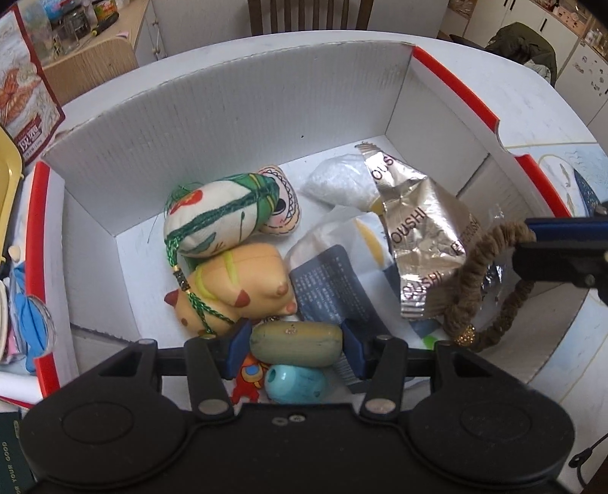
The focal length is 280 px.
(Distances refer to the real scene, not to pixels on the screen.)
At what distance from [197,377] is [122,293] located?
0.148 metres

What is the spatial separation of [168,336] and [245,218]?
0.103 metres

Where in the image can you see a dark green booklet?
(10, 456)

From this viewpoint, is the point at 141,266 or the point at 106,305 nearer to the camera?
the point at 106,305

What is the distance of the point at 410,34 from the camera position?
3.134 ft

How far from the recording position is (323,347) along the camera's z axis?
0.470 feet

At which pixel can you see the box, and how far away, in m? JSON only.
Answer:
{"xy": [228, 125], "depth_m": 0.176}

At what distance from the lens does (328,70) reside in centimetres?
16.6

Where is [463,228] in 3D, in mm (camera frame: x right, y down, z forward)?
(85, -16, 129)

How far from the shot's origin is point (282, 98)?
6.91 inches

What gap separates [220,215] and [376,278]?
3.35 inches

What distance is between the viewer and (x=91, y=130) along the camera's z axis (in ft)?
0.395

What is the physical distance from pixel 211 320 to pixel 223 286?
0.069 feet

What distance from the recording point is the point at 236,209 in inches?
5.79

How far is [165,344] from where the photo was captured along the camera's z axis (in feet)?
0.582

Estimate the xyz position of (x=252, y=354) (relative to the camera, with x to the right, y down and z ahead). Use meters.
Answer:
(-0.028, 0.057, 0.162)

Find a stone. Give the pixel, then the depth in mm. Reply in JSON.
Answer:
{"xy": [296, 344], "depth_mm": 145}

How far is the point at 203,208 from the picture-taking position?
0.456 feet

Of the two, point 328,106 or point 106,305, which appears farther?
point 328,106

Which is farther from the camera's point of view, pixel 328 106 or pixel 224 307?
pixel 328 106
